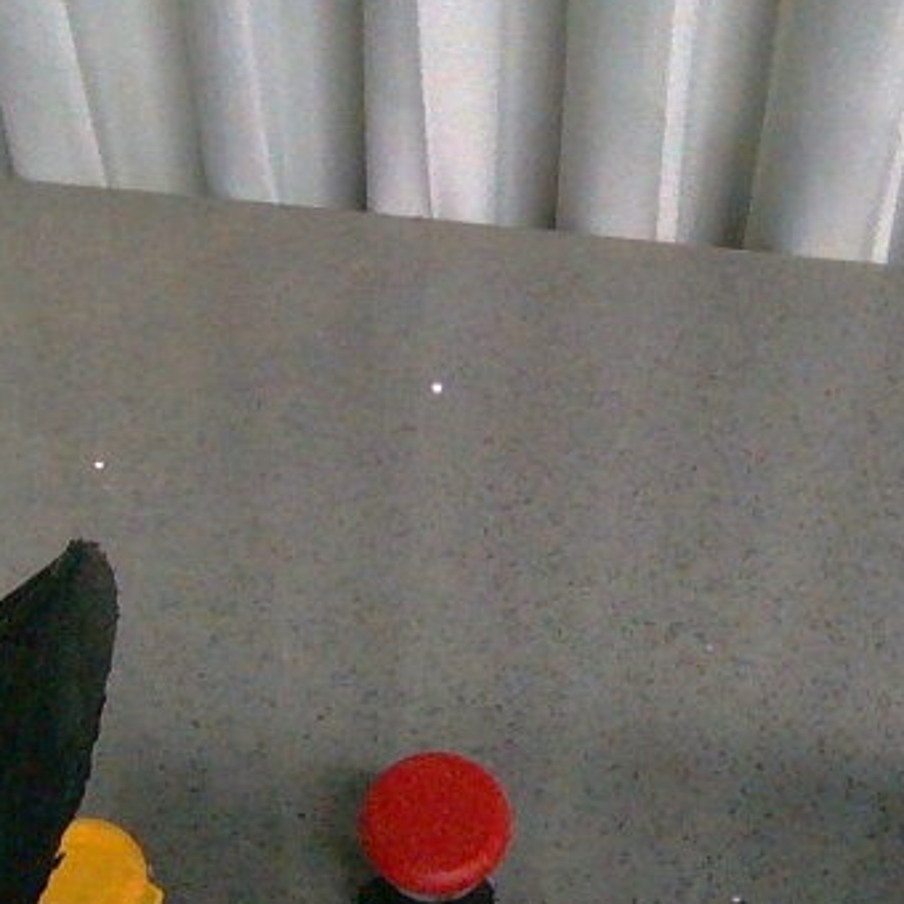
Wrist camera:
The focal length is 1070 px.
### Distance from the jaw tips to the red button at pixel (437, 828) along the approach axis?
3.6 in

